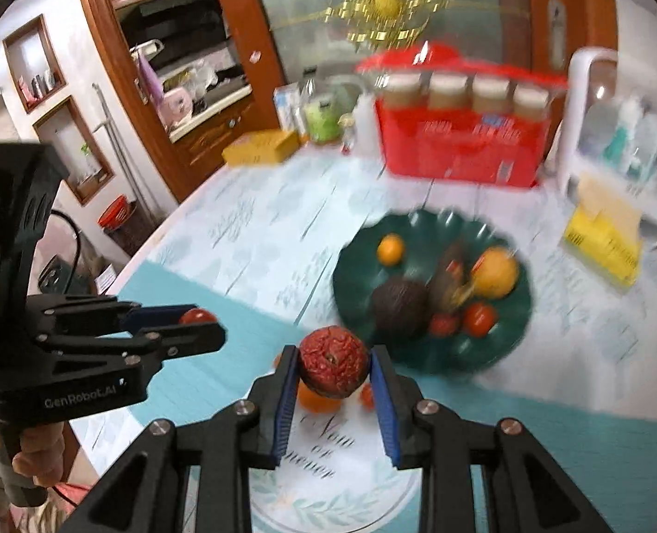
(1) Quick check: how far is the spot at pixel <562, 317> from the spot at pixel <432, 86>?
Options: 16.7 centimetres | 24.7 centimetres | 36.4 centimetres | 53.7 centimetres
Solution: 36.4 centimetres
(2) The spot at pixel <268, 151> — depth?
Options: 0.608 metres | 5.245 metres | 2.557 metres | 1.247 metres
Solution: 0.608 metres
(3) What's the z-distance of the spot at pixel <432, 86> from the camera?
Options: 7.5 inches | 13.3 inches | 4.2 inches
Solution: 13.3 inches
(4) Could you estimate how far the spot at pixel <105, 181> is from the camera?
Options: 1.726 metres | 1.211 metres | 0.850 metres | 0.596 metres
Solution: 1.211 metres
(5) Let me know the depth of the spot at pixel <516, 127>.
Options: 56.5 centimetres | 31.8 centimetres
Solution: 31.8 centimetres
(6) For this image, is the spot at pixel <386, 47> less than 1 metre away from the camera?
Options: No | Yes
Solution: Yes
